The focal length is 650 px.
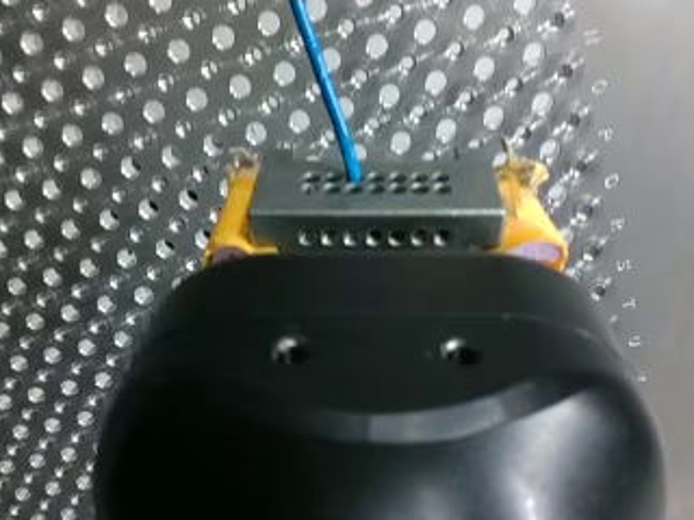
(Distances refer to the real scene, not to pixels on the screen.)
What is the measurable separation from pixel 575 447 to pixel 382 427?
0.022 m

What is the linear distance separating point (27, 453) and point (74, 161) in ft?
0.577

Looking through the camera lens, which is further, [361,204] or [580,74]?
[580,74]

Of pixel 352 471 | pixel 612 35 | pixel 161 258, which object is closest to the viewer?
pixel 352 471

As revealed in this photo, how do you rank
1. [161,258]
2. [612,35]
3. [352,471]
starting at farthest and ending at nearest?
[161,258] > [612,35] > [352,471]

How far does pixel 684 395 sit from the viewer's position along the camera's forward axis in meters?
0.318

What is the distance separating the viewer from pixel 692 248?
0.950ft

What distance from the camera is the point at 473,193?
0.122 metres

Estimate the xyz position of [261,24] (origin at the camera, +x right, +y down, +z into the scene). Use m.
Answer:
(-0.035, -0.096, 0.268)

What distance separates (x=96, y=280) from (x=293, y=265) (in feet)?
0.835

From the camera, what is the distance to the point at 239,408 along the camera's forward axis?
0.072 m

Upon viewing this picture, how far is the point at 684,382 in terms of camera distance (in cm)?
31.5

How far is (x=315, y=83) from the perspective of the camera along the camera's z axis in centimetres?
27.5

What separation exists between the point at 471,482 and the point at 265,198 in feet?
0.232

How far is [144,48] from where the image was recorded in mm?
276

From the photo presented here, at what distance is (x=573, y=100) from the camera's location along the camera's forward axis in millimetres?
270

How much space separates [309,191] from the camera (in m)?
0.124

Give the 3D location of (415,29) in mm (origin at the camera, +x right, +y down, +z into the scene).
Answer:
(28, -93, 264)

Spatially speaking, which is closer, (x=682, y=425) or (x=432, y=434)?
(x=432, y=434)

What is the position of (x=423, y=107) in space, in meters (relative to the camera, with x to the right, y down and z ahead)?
(0.033, -0.065, 0.276)

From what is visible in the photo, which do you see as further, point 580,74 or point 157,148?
point 157,148

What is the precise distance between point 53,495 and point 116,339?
4.57 inches

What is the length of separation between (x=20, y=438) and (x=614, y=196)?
33.2 cm
